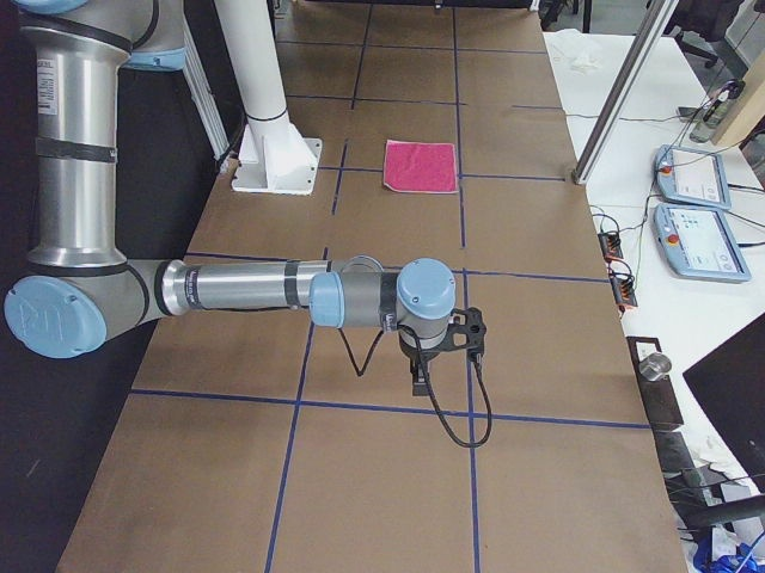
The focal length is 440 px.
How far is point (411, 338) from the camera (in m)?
0.65
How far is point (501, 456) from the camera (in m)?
0.95
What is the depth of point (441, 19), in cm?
207.3
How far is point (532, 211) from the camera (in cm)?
136.7
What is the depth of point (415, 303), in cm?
55.4
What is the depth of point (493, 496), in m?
0.91
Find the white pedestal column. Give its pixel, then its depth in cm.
(273, 156), 136.2 cm
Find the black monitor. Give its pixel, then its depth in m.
(729, 381), 0.883 m
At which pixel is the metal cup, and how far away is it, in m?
(656, 367), 1.080 m
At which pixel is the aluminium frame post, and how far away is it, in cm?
(656, 18), 101.6 cm
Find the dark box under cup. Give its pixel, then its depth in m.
(662, 405), 1.055 m
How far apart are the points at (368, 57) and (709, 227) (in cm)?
143.6
